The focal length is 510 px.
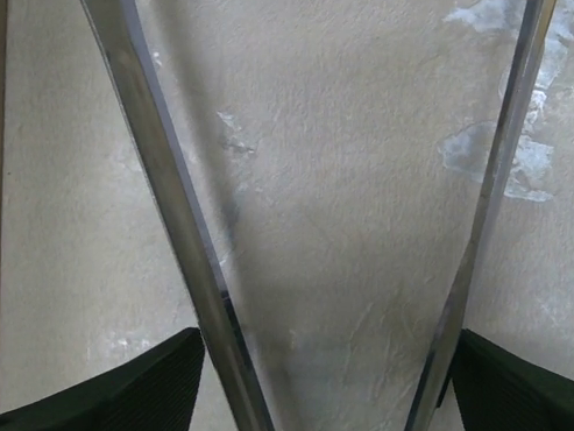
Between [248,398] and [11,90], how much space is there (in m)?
0.12

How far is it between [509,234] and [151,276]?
112 millimetres

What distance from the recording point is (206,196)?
6.26 inches

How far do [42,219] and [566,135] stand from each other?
16.4 cm

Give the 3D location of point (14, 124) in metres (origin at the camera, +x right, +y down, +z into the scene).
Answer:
(-0.087, -0.029, 0.169)

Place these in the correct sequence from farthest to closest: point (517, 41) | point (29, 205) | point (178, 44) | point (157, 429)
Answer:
1. point (29, 205)
2. point (178, 44)
3. point (517, 41)
4. point (157, 429)

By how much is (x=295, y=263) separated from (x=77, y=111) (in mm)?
83

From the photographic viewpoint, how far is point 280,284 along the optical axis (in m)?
0.16

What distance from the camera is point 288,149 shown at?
151mm

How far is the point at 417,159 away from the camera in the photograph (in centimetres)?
14.3

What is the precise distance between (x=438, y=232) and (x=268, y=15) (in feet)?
0.26

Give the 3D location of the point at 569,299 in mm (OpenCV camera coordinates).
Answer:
(83, 25, 141)

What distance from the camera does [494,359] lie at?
0.11 m

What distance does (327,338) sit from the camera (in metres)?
0.16

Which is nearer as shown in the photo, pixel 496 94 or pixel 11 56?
pixel 496 94

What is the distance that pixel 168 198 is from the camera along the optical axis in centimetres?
16.2

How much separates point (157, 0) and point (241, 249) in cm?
7.8

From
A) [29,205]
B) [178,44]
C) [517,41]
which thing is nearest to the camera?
[517,41]

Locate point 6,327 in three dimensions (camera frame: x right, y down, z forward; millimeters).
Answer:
(-97, 39, 184)

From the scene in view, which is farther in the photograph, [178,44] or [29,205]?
[29,205]

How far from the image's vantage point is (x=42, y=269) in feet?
0.58

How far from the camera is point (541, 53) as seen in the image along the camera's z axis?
0.429ft
